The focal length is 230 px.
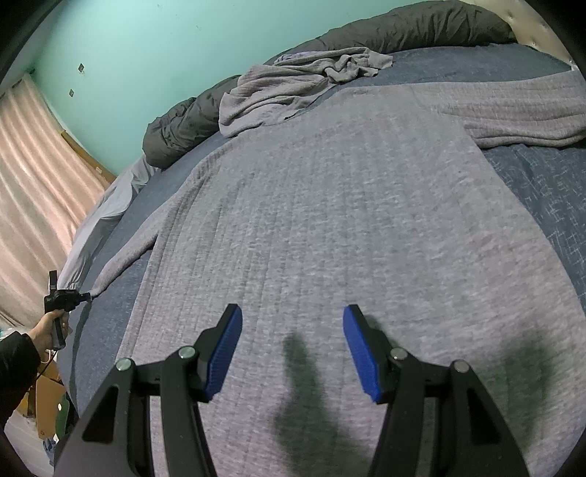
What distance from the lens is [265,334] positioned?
15.2cm

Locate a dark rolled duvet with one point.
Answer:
[403,29]

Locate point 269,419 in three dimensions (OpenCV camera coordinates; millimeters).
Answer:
(-14, 101, 108)

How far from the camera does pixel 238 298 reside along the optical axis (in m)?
0.18

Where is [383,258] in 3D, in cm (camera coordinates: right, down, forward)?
(6.0, 0.4, 14.0)

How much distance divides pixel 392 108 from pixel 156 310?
0.40m

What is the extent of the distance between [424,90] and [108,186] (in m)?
2.10

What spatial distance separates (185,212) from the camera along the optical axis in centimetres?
33.6

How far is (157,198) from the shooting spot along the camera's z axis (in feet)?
2.09

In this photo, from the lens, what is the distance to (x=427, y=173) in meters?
0.15

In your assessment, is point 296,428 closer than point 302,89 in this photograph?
Yes

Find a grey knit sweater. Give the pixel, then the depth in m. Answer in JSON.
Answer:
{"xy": [348, 219], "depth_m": 0.175}

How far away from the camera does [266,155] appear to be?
0.33 metres

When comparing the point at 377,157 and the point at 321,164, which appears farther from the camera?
the point at 321,164

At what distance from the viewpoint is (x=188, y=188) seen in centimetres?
38.4

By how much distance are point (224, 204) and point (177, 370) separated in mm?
257

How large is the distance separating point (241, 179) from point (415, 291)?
270 mm

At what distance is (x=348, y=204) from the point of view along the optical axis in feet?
0.60

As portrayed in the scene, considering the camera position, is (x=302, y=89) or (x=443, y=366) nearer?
(x=443, y=366)

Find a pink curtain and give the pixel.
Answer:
(37,183)
